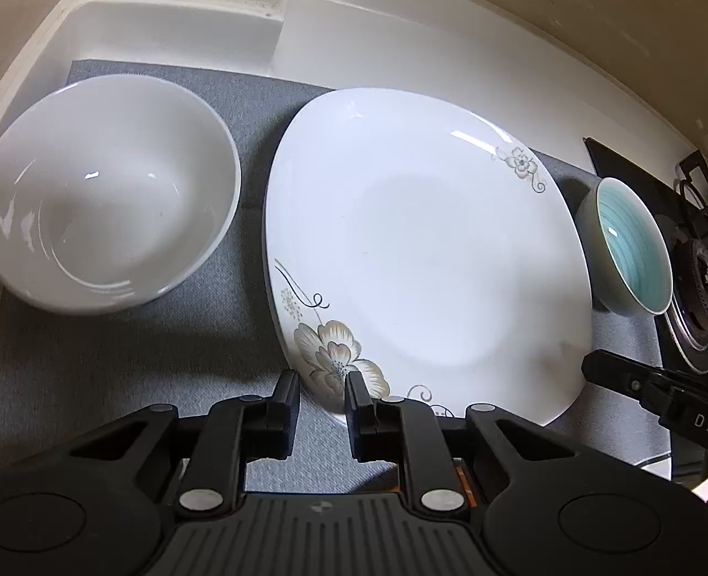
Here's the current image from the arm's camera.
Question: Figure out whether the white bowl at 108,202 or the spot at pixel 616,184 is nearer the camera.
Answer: Going with the white bowl at 108,202.

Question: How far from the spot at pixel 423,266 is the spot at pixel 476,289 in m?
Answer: approx 0.038 m

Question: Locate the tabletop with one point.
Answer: 382,43

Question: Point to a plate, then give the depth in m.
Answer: 426,257, 0.235 m

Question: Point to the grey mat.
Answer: 119,373

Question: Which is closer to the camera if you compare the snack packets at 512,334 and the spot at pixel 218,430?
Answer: I can't see the snack packets here.

